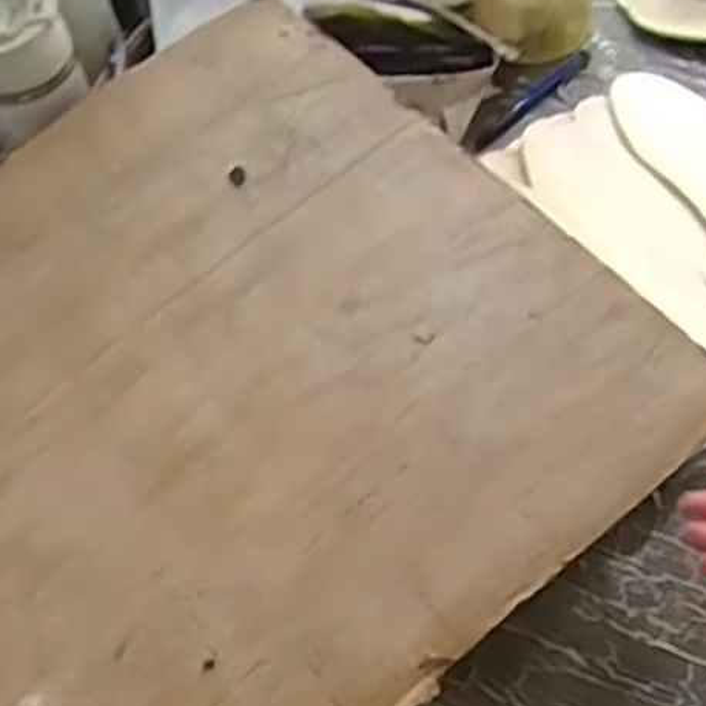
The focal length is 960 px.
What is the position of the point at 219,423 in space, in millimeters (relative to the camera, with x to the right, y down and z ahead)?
(-77, 42, 563)

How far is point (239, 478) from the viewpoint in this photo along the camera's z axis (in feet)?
1.784

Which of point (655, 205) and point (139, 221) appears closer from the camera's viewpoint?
point (139, 221)

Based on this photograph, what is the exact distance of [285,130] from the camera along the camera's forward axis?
0.679 meters

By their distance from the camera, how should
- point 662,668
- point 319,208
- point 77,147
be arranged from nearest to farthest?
point 662,668 < point 319,208 < point 77,147

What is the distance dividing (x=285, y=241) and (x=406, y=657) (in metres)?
0.279

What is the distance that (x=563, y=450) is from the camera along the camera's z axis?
52.0cm

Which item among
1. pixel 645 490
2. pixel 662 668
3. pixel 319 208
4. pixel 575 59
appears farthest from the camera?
pixel 575 59

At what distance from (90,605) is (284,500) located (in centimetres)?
12.3

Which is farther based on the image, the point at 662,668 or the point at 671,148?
the point at 671,148

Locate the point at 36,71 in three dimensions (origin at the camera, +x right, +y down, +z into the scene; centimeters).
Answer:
(-22.6, -19.9, 72.4)

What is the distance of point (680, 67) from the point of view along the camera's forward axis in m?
0.844

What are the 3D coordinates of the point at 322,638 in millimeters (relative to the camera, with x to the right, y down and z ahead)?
(-16, 150, 494)

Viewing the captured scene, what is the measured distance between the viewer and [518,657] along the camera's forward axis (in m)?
0.568

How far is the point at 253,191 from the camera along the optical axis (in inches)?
25.79

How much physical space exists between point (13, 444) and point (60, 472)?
0.127ft

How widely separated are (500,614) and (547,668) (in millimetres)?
100

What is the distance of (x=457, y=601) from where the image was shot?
19.30 inches

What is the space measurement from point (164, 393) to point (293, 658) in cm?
18.1

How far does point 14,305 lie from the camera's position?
63.5 cm

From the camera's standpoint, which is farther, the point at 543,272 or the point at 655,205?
the point at 655,205

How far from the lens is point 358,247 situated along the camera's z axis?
61.4 centimetres

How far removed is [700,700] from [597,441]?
6.67 inches
